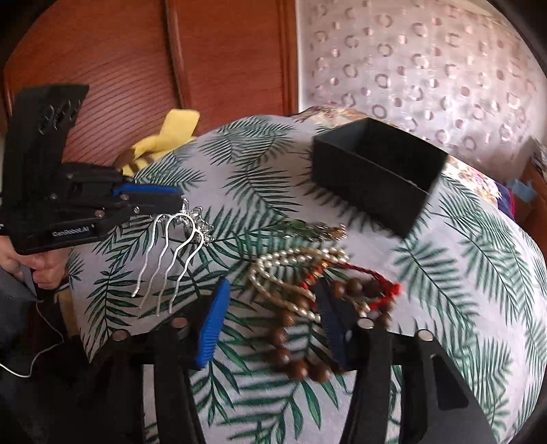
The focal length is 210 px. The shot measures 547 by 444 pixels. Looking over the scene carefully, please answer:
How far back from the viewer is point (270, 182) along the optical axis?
0.800 feet

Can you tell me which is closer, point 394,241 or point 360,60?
point 394,241

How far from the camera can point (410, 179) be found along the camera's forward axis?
0.23m

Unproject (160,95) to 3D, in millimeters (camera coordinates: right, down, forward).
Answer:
(-462, -557, 647)

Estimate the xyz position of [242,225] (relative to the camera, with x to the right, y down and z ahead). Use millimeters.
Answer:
(-29, -4, 201)

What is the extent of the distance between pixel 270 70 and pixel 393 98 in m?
1.24

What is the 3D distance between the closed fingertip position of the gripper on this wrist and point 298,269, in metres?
0.04

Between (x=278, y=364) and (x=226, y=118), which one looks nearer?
(x=278, y=364)

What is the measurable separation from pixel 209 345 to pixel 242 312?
0.07m

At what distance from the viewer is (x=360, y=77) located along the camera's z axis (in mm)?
1479

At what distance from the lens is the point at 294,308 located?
0.13m

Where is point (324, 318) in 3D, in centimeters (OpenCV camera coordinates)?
(2.5, 4.3, 9.4)

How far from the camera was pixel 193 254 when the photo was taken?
181 millimetres

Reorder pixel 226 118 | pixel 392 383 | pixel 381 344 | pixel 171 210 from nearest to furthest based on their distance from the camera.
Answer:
pixel 381 344 < pixel 392 383 < pixel 171 210 < pixel 226 118

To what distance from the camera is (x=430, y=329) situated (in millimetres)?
113

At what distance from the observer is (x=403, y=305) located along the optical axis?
0.13 m

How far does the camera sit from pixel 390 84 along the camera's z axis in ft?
4.39

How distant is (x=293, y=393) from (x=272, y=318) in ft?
0.18

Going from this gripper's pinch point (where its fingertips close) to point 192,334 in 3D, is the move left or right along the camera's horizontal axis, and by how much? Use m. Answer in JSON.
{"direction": "left", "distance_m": 0.033}

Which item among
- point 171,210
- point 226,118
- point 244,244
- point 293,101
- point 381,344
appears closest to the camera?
point 381,344

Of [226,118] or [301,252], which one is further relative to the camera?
[226,118]

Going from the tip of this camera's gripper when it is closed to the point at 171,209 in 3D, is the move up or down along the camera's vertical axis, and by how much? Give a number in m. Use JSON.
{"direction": "up", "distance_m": 0.053}

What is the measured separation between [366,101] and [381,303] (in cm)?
215.4

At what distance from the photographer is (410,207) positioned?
15.2cm

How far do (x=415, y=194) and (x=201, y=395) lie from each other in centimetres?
21.7

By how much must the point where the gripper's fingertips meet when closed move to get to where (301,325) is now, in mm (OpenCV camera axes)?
(19, 29, 4)

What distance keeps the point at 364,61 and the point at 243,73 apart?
4.392 feet
